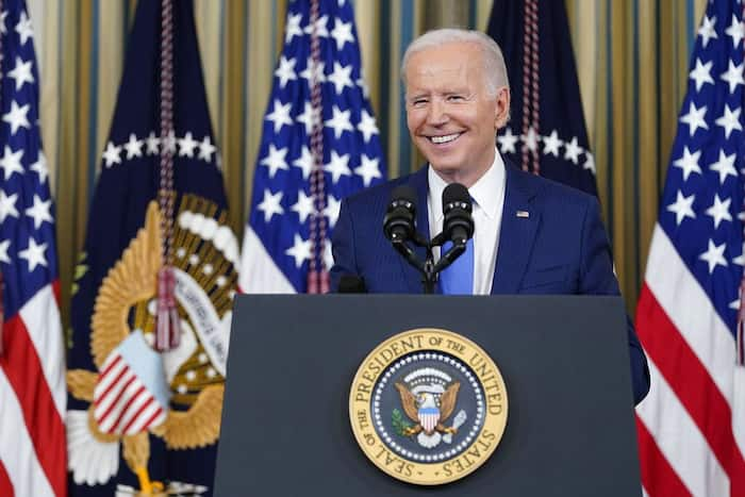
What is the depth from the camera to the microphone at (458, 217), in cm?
348.6
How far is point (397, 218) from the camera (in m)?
3.48
